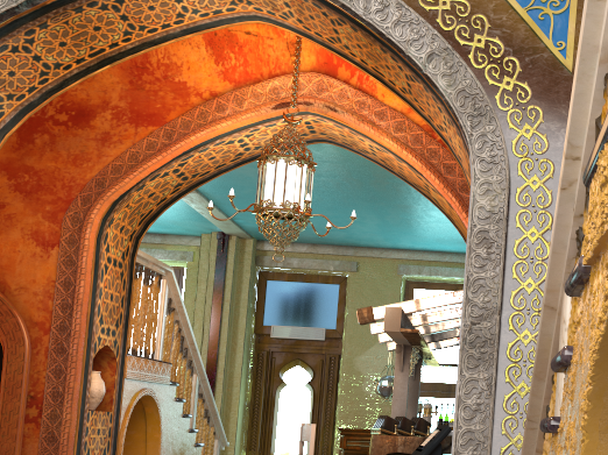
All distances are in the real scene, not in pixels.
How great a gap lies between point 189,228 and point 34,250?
23.9 ft

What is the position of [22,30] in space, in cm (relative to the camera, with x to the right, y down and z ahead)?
(-177, -124, 752)

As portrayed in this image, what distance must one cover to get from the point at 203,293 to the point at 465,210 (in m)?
8.78

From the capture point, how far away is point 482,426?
244 inches

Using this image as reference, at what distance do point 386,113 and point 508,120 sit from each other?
3.49 meters

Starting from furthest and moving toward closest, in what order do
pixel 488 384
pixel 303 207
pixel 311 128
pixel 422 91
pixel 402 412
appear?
pixel 402 412
pixel 311 128
pixel 303 207
pixel 422 91
pixel 488 384

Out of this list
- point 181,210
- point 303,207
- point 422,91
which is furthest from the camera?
point 181,210

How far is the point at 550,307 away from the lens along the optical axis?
4.03m

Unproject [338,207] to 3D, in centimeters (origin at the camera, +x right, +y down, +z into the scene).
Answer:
(47, -29, 1489)

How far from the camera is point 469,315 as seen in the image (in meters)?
6.39

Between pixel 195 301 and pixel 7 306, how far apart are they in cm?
756

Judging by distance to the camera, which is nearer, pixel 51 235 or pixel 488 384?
pixel 488 384

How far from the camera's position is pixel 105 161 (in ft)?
34.5

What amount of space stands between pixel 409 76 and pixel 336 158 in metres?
5.08

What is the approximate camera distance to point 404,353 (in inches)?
479

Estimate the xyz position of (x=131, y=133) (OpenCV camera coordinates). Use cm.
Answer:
(-159, -86, 1053)

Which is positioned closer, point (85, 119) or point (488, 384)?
point (488, 384)

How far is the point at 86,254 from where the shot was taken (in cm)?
1030

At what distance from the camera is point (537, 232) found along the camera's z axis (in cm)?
650

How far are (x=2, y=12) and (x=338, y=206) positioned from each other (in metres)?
7.87

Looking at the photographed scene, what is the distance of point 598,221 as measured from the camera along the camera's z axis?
1988 mm

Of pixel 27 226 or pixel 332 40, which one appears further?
pixel 27 226

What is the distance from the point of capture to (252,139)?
10.9 m
